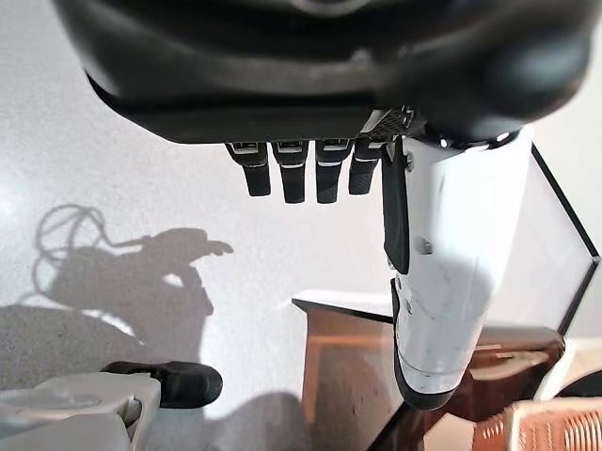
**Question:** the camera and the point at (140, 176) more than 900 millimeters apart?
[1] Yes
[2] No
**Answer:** 2

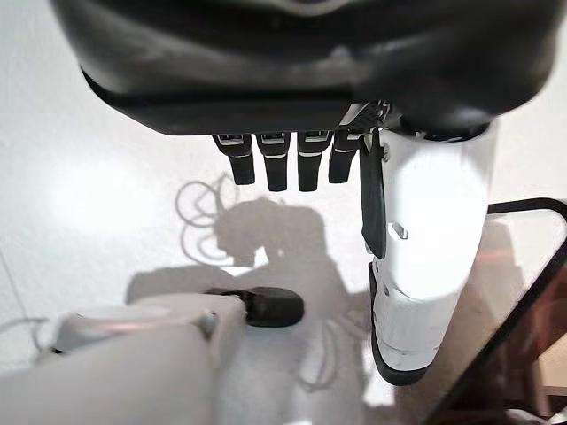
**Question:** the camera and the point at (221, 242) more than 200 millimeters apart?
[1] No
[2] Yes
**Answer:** 2

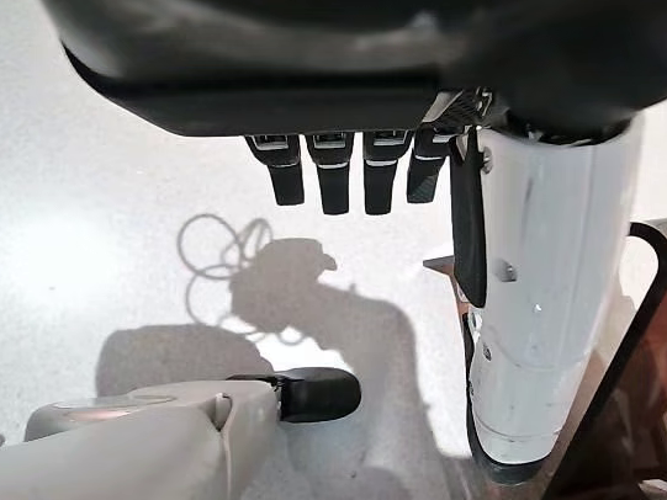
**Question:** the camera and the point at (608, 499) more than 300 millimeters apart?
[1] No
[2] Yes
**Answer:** 2

